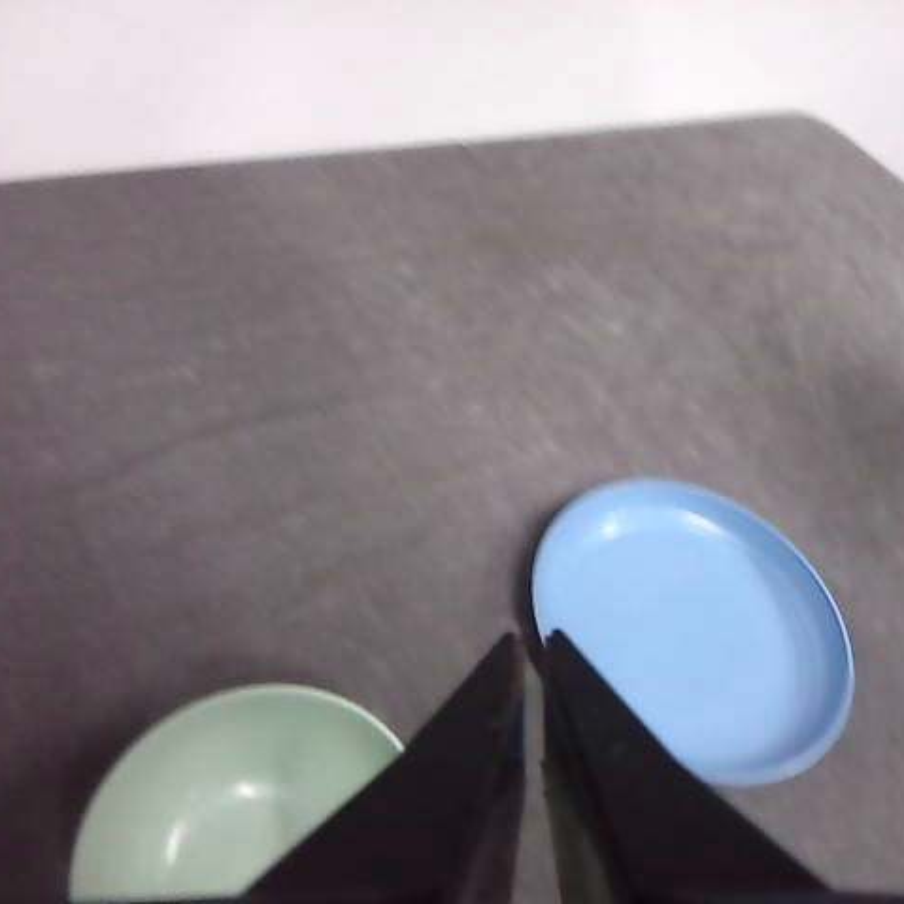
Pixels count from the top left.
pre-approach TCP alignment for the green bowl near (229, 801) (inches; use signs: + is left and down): +5.6, +8.5
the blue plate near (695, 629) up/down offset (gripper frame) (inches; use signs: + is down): +8.5
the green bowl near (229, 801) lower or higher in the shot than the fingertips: lower
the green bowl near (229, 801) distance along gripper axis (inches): 8.1
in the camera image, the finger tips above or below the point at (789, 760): above
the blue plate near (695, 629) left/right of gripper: right
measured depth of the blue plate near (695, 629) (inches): 20.7
